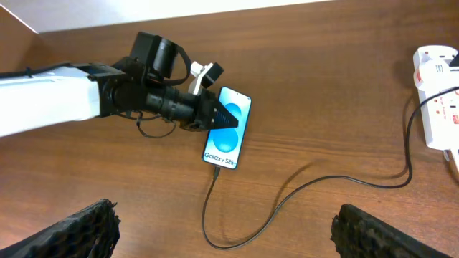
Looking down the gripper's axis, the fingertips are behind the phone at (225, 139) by 0.337 m.
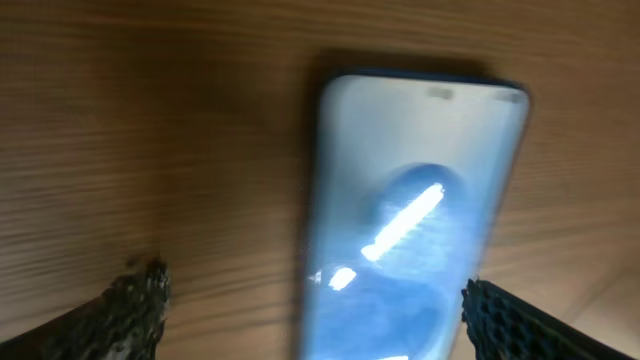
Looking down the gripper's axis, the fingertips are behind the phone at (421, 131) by 0.033 m.
